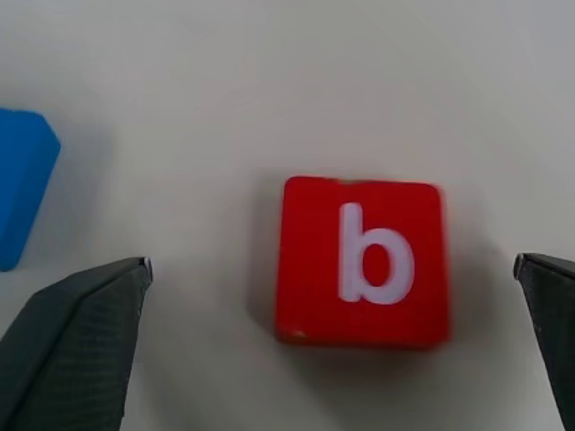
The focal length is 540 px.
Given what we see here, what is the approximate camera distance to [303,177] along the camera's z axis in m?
0.105

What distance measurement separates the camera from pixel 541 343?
0.088m

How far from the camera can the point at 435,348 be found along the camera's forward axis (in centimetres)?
9.8

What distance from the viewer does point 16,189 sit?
9.9cm

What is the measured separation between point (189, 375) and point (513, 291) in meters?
0.065

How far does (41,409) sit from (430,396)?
6.7cm

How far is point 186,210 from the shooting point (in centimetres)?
11.1

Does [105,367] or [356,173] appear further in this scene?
[356,173]

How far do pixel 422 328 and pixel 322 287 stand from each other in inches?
0.75

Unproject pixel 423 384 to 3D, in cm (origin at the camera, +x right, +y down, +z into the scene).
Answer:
(2.5, 3.2, 9.8)

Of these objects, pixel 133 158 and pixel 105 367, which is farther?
pixel 133 158

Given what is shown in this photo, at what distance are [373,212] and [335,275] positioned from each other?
14 millimetres

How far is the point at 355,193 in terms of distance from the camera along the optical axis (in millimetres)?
103

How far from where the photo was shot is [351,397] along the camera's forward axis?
9.8 centimetres

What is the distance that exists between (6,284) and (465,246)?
9.1 cm

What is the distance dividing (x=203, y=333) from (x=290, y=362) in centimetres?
1.7

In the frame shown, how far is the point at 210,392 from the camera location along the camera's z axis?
0.319 feet

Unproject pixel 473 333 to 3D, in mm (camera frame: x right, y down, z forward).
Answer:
(36, 23, 102)

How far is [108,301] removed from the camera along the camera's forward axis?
8.2cm

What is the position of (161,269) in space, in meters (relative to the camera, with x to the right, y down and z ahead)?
(-0.025, 0.011, 0.106)
